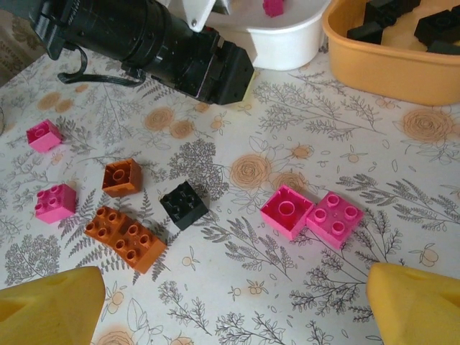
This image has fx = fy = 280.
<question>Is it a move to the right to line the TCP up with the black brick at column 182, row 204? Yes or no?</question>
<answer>no</answer>
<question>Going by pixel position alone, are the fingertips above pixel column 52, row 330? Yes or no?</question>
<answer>yes</answer>
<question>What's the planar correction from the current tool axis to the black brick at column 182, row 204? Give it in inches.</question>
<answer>1.8 inches to the left; 2.5 inches down</answer>
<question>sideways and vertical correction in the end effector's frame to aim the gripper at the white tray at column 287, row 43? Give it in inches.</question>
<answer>2.4 inches to the right; 2.8 inches up</answer>
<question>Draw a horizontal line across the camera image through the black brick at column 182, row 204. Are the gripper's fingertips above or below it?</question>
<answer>below</answer>
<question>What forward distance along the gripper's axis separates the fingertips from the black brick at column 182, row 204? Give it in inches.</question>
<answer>5.9 inches</answer>
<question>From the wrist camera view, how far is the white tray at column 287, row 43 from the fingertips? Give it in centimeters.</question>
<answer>28.1 centimeters</answer>
